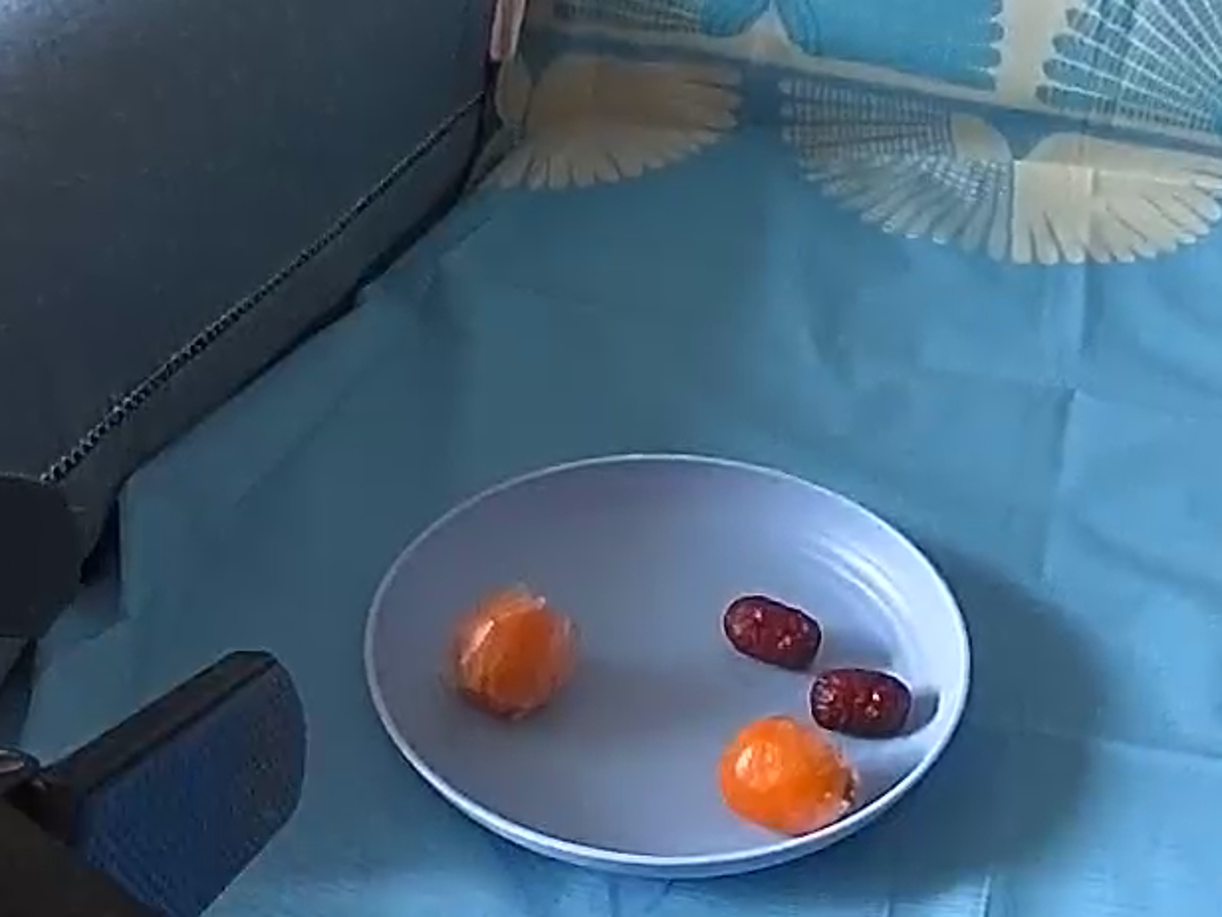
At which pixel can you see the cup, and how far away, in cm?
not in frame
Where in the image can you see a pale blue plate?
(506, 536)
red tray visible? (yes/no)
no
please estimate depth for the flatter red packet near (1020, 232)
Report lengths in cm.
no flatter red packet in this image
